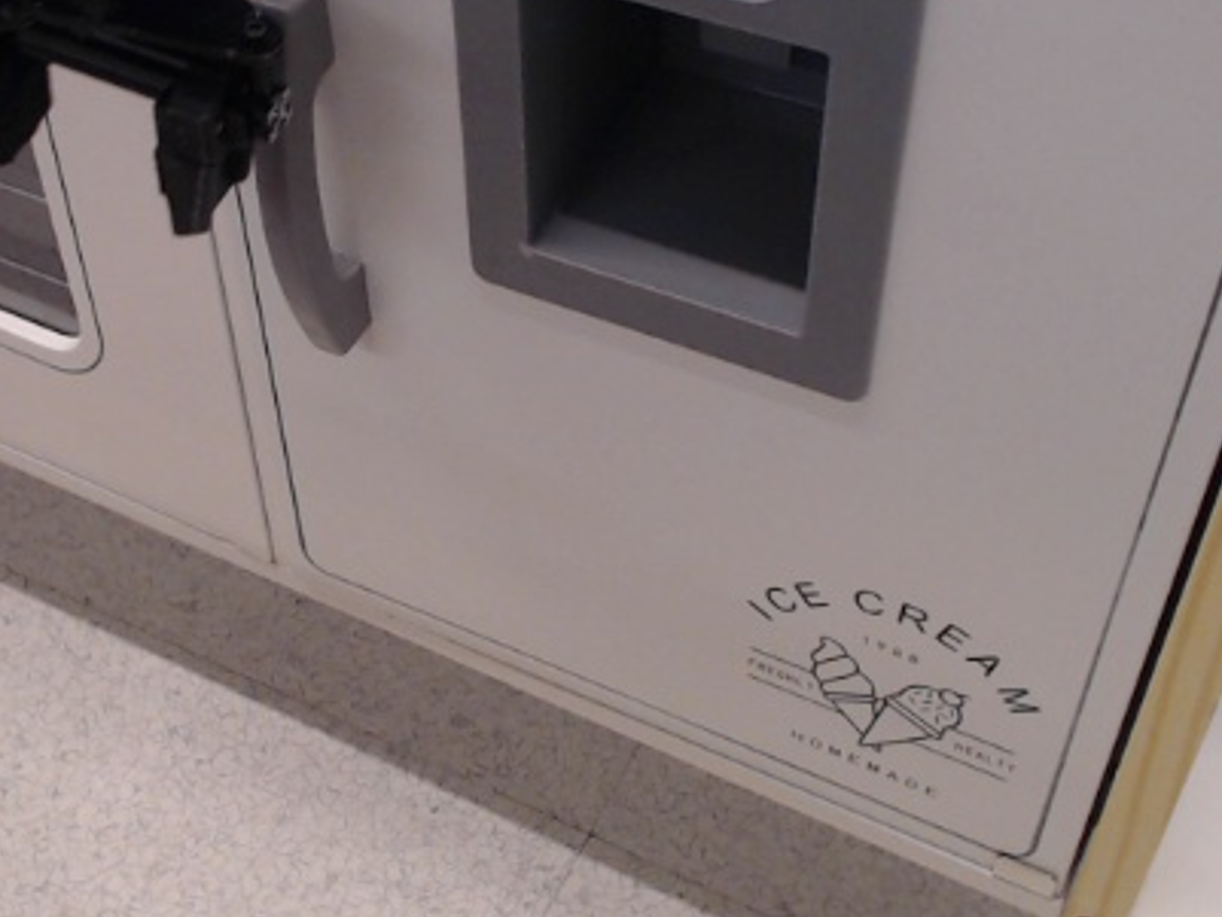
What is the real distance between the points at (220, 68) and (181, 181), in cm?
3.3
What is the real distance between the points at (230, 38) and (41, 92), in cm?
9.0
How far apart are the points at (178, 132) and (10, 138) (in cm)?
7.1
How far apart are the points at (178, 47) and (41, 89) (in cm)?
8.4
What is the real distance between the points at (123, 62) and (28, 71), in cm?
5.1
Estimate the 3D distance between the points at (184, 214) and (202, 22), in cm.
5.7
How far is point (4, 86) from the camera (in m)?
0.466
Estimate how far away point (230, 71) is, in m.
0.426
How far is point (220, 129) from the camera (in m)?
0.432
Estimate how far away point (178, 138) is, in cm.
43.3
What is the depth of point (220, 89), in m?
0.426
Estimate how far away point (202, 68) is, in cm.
42.7
